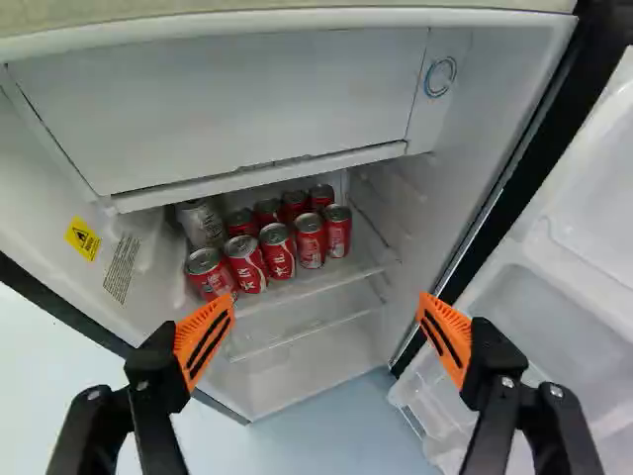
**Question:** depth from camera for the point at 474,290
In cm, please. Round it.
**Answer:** approximately 27 cm

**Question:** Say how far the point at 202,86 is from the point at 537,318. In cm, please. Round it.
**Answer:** approximately 42 cm

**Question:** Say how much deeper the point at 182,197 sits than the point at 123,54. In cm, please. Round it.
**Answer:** approximately 10 cm

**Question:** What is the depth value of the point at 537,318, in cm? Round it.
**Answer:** approximately 28 cm

